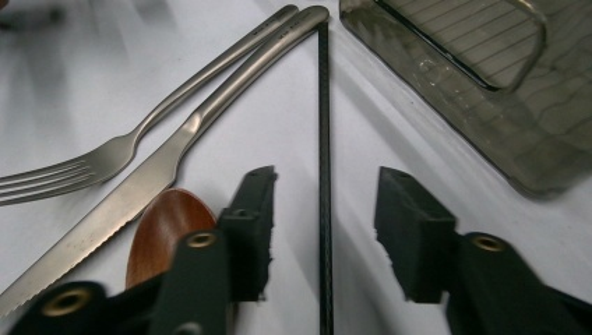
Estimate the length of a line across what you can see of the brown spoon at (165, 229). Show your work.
Actual size: about 3.5 cm
Edges: (129, 261), (199, 200)
Size in pixels = sqrt((199 - 129)^2 + (261 - 200)^2) = 93 px
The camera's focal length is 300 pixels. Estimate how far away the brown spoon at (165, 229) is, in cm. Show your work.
Depth = focal length * actual size / size in pixels = 300 * 3.5 / 93 = 11.3 cm
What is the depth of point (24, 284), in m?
0.123
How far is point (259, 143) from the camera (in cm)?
15.1
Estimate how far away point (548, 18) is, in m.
0.082
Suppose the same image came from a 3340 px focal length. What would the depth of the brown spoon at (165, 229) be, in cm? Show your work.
Depth = focal length * actual size / size in pixels = 3340 * 3.5 / 93 = 125.7 cm
